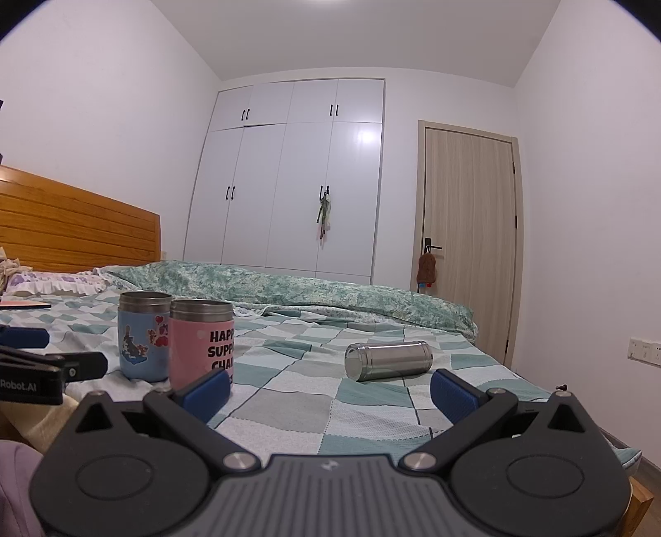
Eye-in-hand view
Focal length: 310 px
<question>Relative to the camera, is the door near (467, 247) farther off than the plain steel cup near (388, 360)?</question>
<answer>yes</answer>
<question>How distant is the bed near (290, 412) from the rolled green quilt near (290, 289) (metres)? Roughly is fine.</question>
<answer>1.0</answer>
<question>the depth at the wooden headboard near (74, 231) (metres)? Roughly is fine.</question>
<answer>1.3</answer>
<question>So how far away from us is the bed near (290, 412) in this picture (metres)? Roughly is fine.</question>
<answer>0.3</answer>
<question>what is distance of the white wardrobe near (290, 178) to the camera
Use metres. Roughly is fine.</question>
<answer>2.5</answer>
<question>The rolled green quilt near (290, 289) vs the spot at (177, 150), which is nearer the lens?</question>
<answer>rolled green quilt near (290, 289)</answer>
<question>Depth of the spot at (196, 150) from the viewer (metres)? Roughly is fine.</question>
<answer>2.5</answer>
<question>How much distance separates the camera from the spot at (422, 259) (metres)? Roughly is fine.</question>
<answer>2.3</answer>
